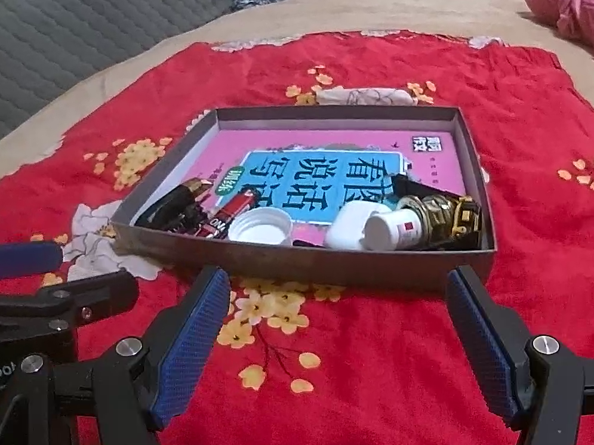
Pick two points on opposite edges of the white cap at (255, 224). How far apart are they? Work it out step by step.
Actual span ≈ 4.9 cm
Endpoints: (231, 224), (293, 226)
Span in pixels = √((293 - 231)² + (226 - 224)²) = 62 px
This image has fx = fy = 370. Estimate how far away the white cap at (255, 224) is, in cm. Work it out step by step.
Depth = focal length × actual span / span in pixels = 370 × 4.9 / 62 = 29.2 cm
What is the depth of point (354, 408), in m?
0.174
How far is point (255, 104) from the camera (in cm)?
51.3
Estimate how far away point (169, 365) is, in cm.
6.8
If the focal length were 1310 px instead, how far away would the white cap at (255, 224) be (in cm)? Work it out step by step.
Depth = focal length × actual span / span in pixels = 1310 × 4.9 / 62 = 103.5 cm
